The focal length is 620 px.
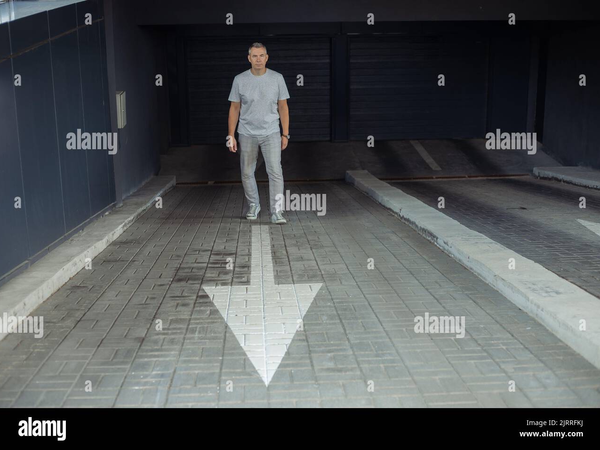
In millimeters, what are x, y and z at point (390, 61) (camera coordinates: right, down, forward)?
(2883, -5191, 19591)

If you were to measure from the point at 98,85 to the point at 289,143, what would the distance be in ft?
34.8

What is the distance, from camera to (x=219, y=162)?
17299 mm

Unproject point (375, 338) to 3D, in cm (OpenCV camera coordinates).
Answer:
(54, 81, 440)

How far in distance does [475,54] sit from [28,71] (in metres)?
16.3

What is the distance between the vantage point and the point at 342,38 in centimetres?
1912

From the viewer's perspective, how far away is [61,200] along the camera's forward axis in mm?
7152

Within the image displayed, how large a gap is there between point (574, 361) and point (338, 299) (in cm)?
200

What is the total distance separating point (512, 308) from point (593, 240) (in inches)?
123

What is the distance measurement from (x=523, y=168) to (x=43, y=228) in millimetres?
13472

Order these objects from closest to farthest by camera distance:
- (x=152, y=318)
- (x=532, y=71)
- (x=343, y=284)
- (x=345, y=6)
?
1. (x=152, y=318)
2. (x=343, y=284)
3. (x=345, y=6)
4. (x=532, y=71)

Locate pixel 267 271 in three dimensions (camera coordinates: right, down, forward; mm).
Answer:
(-337, 479, 6321)

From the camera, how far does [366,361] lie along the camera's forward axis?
157 inches

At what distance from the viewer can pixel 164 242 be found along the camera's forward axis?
7795 millimetres

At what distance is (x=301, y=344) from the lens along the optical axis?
4.30 metres

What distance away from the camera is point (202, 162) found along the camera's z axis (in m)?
17.3

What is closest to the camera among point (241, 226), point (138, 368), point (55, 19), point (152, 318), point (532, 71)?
point (138, 368)

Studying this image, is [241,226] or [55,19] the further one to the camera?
[241,226]

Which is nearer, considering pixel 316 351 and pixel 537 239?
pixel 316 351

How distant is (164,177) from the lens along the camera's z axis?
1425 cm

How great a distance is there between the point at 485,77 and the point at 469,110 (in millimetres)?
1139

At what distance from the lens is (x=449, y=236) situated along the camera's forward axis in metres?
7.10

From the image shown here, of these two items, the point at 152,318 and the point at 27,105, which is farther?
the point at 27,105
